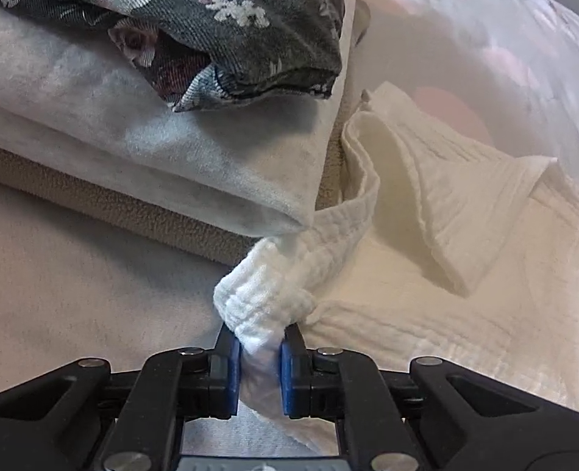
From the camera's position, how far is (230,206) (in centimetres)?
14.4

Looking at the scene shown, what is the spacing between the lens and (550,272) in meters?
0.25

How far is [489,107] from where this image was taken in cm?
33.7

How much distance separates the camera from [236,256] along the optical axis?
0.17m

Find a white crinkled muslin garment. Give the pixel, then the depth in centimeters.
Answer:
[534, 280], 24.3 centimeters

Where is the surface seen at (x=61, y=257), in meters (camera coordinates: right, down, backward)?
(-0.091, 0.009, -0.167)

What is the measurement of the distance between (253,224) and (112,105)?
58 mm

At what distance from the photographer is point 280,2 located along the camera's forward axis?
0.362ft

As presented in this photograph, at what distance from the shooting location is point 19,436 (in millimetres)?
58

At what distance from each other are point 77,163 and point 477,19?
0.49 metres

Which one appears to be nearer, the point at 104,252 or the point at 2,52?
the point at 2,52

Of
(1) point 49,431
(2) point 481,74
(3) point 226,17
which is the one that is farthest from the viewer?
(2) point 481,74

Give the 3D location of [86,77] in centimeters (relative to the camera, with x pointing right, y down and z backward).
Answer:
(-6.0, -4.7, -12.1)

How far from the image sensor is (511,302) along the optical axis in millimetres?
223

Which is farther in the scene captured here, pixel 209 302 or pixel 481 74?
pixel 481 74

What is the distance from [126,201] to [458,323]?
15.1 cm

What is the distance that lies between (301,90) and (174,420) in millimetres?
92

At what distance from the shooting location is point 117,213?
6.42 inches
